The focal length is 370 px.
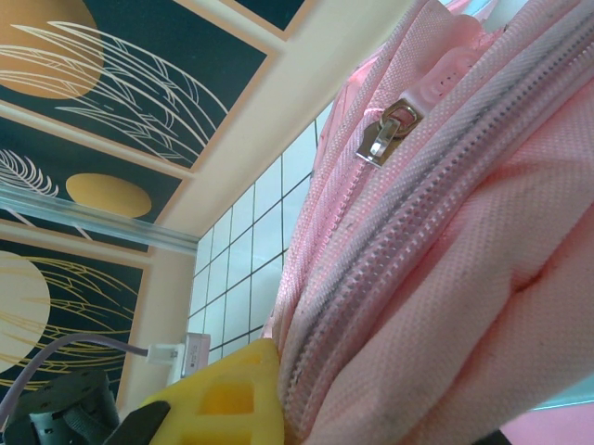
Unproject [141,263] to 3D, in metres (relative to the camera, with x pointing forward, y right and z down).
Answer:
(0.894, -0.380, 0.091)

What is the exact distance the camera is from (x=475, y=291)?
0.201 ft

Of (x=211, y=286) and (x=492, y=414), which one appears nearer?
(x=492, y=414)

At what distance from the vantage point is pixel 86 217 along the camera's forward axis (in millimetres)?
852

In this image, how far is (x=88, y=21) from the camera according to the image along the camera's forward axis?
481 millimetres

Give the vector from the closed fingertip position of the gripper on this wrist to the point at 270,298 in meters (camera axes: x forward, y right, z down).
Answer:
(0.462, -0.042, 0.074)

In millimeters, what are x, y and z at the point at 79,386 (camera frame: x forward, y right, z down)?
(291, -175, 128)

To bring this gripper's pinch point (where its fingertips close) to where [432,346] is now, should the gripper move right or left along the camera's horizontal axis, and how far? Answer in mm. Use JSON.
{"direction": "right", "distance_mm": 20}

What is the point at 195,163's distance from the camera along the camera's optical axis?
28.72 inches

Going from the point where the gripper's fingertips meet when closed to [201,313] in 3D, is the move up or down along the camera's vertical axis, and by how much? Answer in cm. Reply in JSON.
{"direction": "down", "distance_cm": 15.2}

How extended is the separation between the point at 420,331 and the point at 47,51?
647 mm

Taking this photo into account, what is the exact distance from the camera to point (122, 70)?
1.791ft

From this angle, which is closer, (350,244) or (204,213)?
(350,244)

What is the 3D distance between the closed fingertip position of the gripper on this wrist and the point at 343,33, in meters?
0.512

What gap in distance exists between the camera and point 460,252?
6.3 centimetres

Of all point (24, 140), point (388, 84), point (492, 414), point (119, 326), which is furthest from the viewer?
point (119, 326)

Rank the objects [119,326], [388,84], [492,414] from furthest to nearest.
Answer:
[119,326]
[388,84]
[492,414]

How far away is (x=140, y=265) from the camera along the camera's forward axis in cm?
89.1

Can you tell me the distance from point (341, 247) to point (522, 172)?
35 millimetres

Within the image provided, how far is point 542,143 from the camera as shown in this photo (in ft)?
0.209

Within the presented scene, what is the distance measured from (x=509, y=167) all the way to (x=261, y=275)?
552 millimetres

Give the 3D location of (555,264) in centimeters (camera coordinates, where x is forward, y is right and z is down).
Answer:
(6.3, 4.5, 0.7)

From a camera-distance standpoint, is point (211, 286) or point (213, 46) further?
point (211, 286)

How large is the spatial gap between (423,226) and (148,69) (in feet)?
1.928

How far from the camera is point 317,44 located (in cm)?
51.6

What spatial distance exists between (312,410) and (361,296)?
21 millimetres

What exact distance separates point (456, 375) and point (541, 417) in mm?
221
